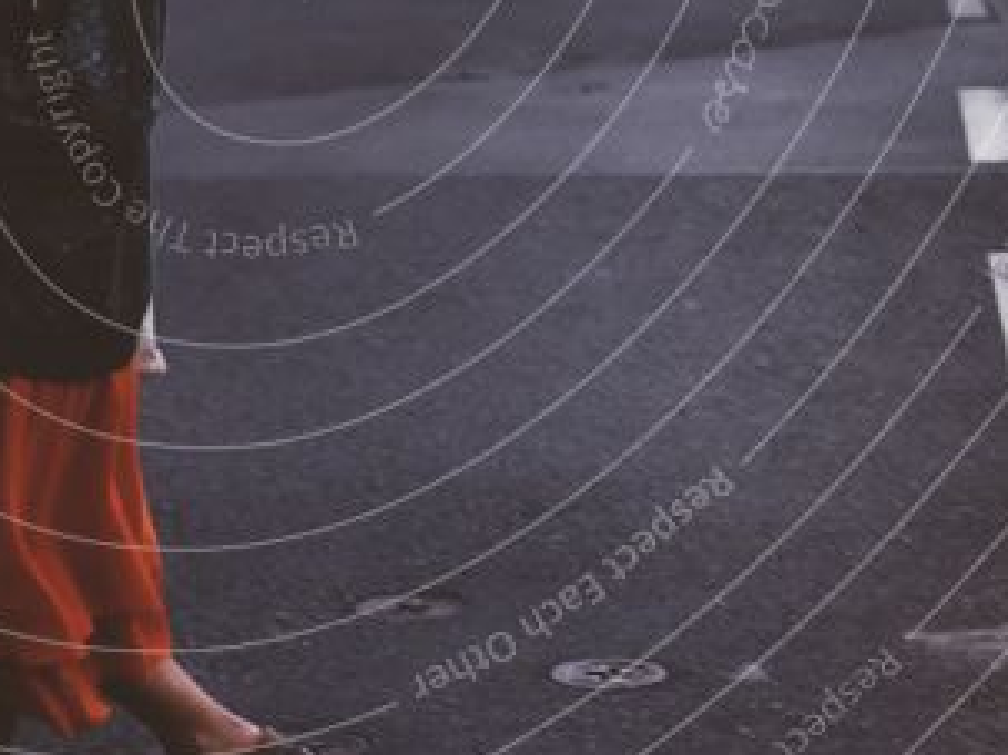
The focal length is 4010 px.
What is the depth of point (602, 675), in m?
7.45
